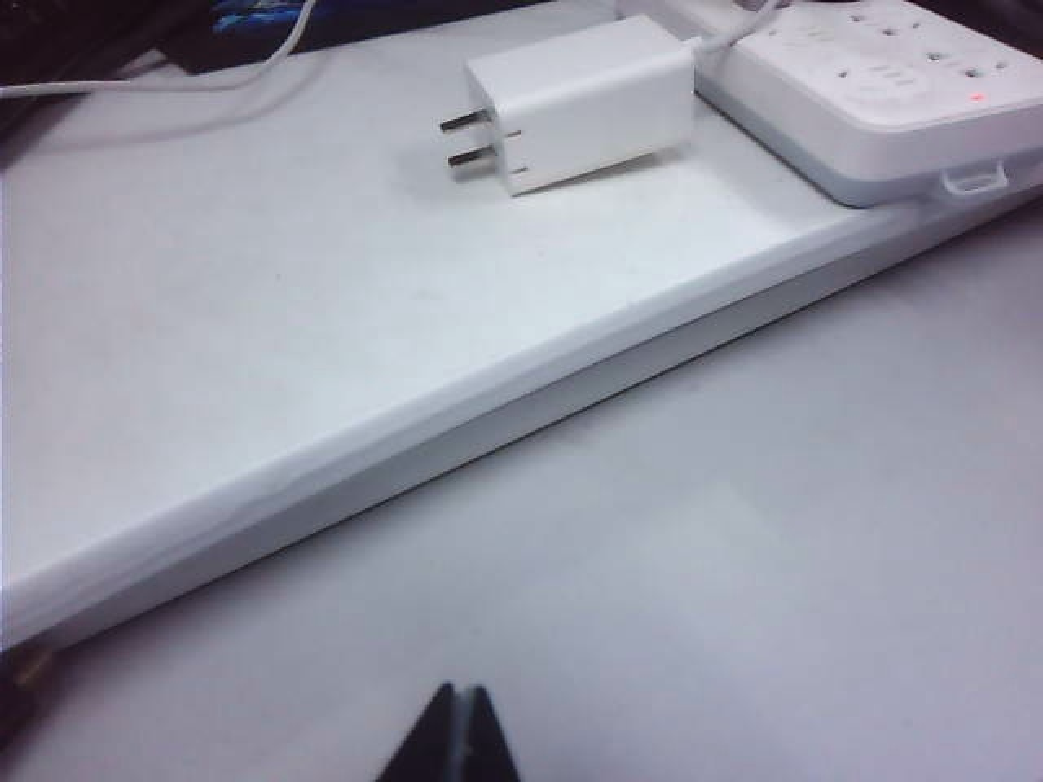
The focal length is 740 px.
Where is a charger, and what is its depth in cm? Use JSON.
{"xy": [587, 101], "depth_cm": 23.4}
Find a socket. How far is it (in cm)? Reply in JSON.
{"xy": [887, 92], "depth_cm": 23.0}
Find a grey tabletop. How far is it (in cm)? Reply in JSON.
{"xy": [734, 538], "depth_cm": 20.8}
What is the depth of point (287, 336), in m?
0.197
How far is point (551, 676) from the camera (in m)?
0.182
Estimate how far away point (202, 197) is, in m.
0.248
